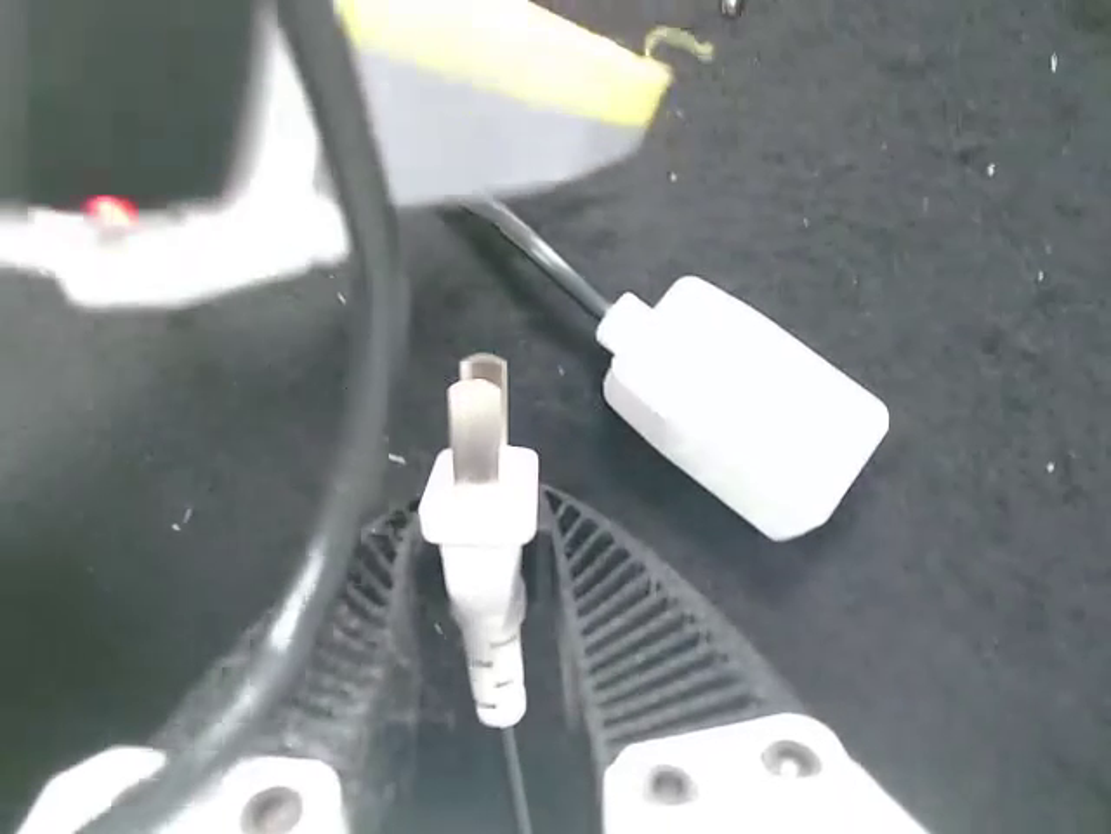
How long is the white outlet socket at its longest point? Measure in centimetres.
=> 5.6 cm
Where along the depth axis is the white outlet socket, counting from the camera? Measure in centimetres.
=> 14.4 cm
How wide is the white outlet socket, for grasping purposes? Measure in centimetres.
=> 3.3 cm
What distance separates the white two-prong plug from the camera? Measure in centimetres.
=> 10.8 cm
